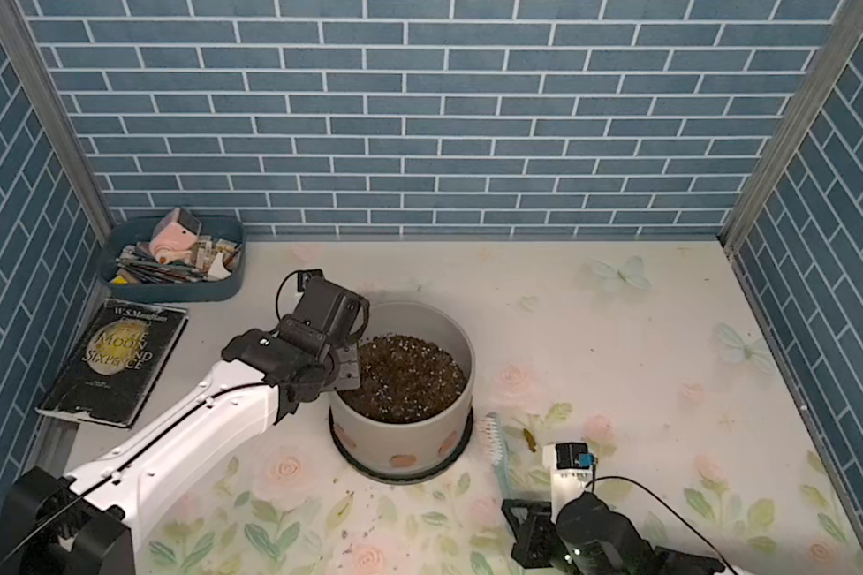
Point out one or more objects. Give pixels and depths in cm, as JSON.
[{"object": "white ceramic pot with soil", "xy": [413, 409], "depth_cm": 88.5}, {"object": "black book gold cover", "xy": [111, 373], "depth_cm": 101.9}, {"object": "teal stationery tray", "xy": [148, 261], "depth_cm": 114.8}]
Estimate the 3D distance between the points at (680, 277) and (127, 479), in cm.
103.1
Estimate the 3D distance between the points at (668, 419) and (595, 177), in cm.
44.0
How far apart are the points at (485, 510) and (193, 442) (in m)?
0.522
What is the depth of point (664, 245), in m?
1.243
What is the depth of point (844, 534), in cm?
88.6
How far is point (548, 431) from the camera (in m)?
0.978
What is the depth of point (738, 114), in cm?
106.4
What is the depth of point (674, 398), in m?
1.021
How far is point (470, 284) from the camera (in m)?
1.162
